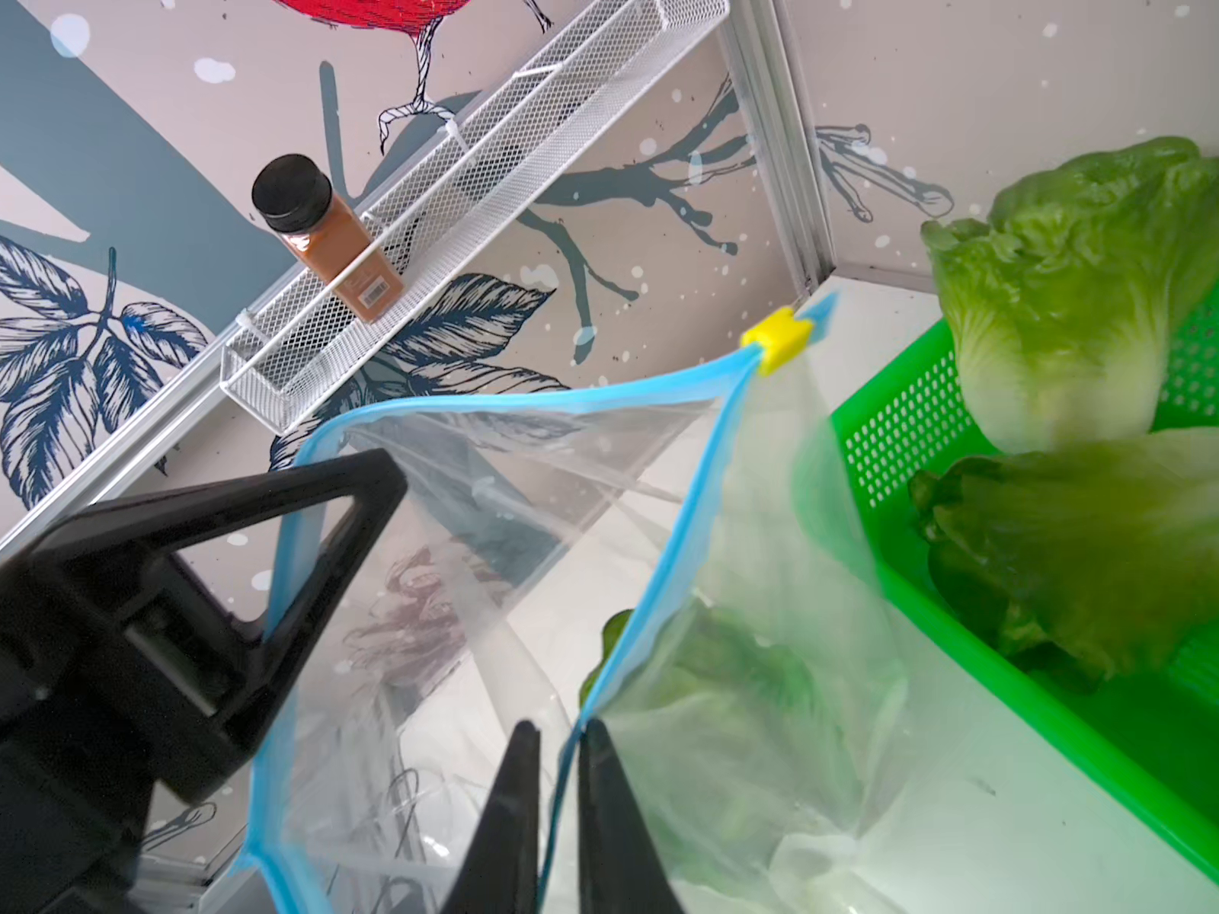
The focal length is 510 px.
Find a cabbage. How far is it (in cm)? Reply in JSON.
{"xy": [1111, 242], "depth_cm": 26.8}
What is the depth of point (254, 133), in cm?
38.1
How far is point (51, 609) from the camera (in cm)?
10.2
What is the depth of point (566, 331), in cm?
56.2
